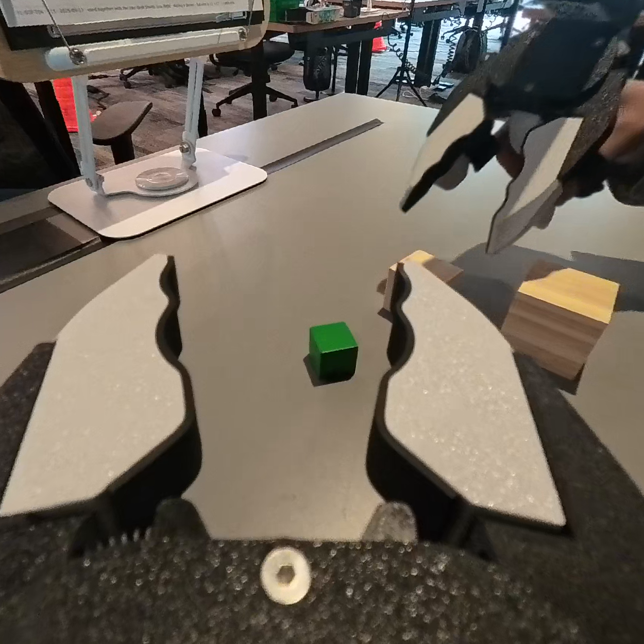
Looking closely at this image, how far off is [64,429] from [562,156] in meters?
0.29

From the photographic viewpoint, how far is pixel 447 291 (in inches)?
4.40

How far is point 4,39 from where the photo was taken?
0.886 feet

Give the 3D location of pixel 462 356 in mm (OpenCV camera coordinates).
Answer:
(29, 6, 91)

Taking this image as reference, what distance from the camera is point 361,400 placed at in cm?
26.7

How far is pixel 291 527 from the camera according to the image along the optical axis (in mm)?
208

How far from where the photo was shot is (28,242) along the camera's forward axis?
14.74 inches

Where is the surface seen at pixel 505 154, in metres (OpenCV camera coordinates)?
(0.133, -0.126, 0.310)

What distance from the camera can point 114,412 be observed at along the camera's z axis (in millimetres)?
72

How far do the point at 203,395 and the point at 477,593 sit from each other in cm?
22.9

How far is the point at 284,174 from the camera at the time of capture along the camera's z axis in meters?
0.53

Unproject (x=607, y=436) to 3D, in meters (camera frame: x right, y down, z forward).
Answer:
(0.162, 0.064, 0.261)

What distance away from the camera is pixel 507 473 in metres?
0.07

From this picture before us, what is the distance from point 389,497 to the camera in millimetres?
80
